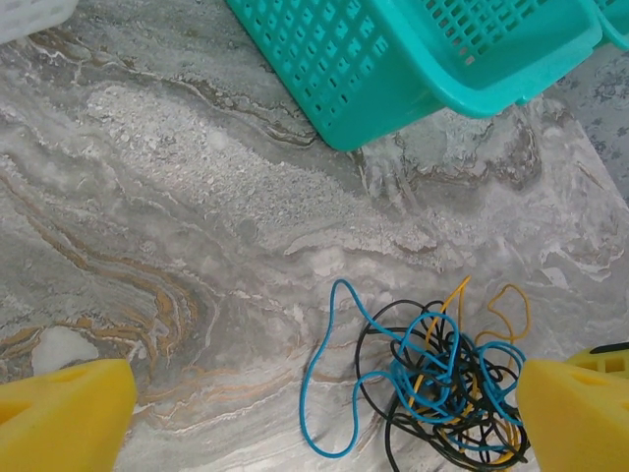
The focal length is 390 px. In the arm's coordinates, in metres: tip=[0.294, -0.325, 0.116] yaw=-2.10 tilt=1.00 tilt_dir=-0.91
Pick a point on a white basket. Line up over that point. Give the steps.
White basket: at (23, 17)
Where the gripper would land: (214, 400)
Offset right in the image ~ -0.108 m
Offset up in the image ~ 0.143 m
Image right, in the arm's axes = (cos(yaw), sin(yaw)) = (cos(-2.10), sin(-2.10)) = (-0.505, -0.863)
Image up, in the arm's axes = (-sin(yaw), cos(yaw)) = (0.863, -0.505)
Move = offset right * image right + offset up * image up = -0.108 * (-0.505, -0.863) + 0.143 * (0.863, -0.505) = (0.178, 0.021) m
New position = tip + move = (0.294, -0.325) + (0.178, 0.021) = (0.472, -0.304) m
Distance to move = sqrt(0.178**2 + 0.021**2) = 0.179 m
Already lined up (within 0.02 m)? 0.179 >= 0.02, so no
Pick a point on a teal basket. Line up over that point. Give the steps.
Teal basket: at (368, 66)
Where the gripper would land: (214, 400)
Offset right in the image ~ 0.033 m
Offset up in the image ~ 0.146 m
Image right, in the arm's axes = (cos(yaw), sin(yaw)) = (cos(-2.10), sin(-2.10)) = (-0.505, -0.863)
Image up, in the arm's axes = (-sin(yaw), cos(yaw)) = (0.863, -0.505)
Move = offset right * image right + offset up * image up = 0.033 * (-0.505, -0.863) + 0.146 * (0.863, -0.505) = (0.109, -0.102) m
New position = tip + move = (0.294, -0.325) + (0.109, -0.102) = (0.403, -0.427) m
Distance to move = sqrt(0.109**2 + (-0.102)**2) = 0.149 m
Already lined up (within 0.02 m)? 0.149 >= 0.02, so no
